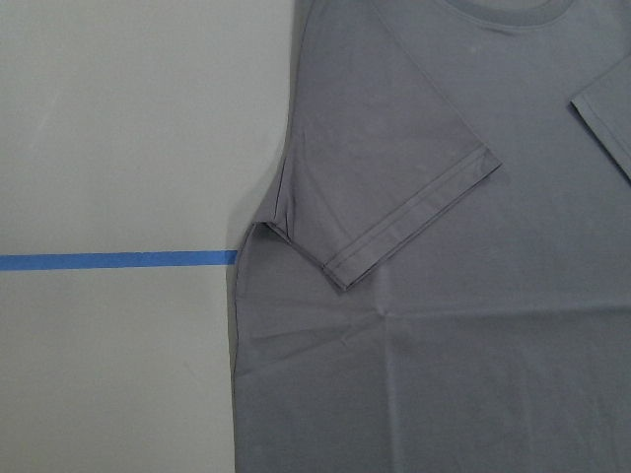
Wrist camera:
**Question:** Could you estimate how far the spot at pixel (x=171, y=64) is from the camera?
**Answer:** About 343mm from the camera.

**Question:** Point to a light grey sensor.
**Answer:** I can't see the light grey sensor here.

**Question:** Find the distance between the spot at pixel (x=498, y=302) and the camera.
**Answer:** The camera is 348mm from the spot at pixel (x=498, y=302).

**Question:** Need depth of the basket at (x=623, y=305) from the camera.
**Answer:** No basket in view, so I can't say.

**Question:** Give a pixel on a folded sleeve, and its distance along the optical axis in mm.
**Answer:** (x=414, y=197), 354mm

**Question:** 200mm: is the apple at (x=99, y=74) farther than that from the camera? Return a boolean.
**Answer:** I can't see the apple here.

